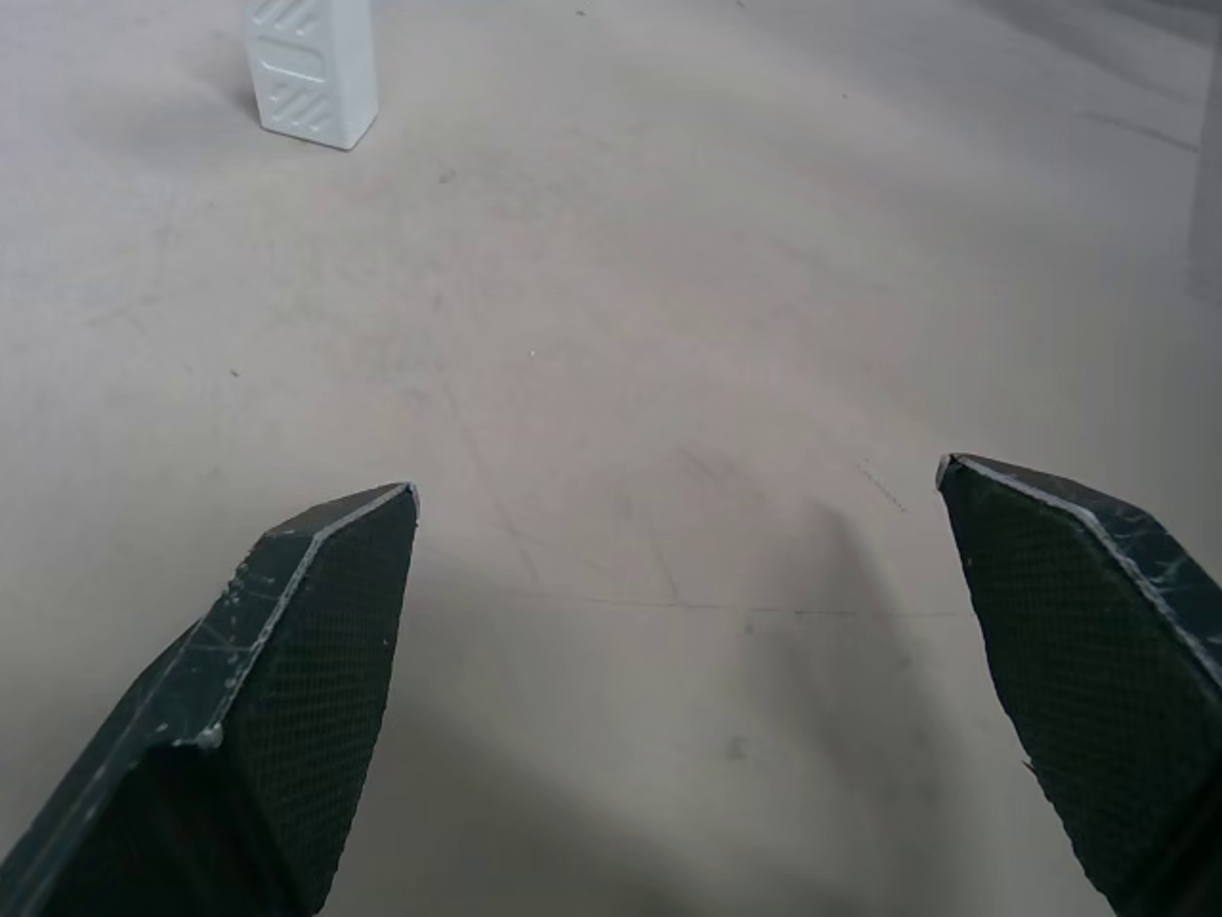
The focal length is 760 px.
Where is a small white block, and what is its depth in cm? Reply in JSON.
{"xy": [308, 46], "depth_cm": 14.9}
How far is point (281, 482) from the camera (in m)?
0.112
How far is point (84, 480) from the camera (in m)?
0.107
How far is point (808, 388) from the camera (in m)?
0.135
